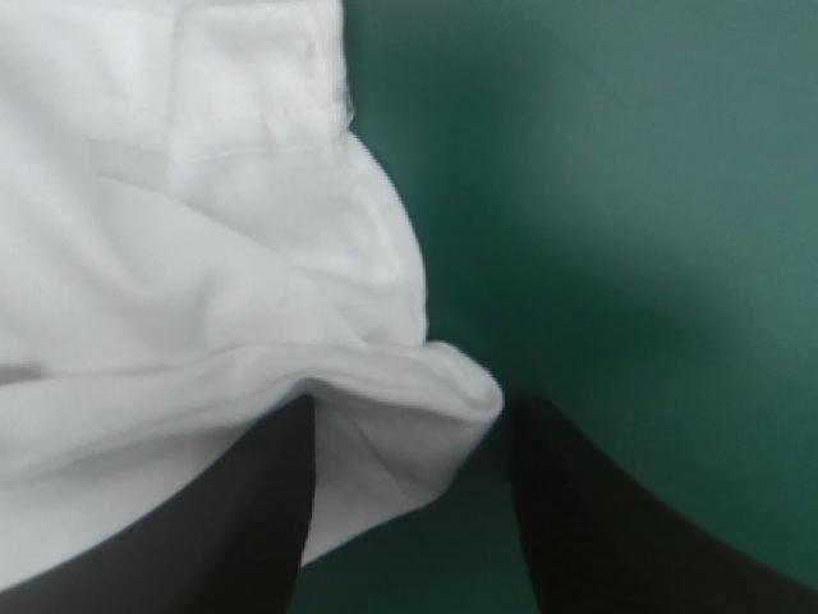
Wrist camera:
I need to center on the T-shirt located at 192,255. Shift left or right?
Left.
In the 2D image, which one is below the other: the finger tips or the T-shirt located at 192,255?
The finger tips.
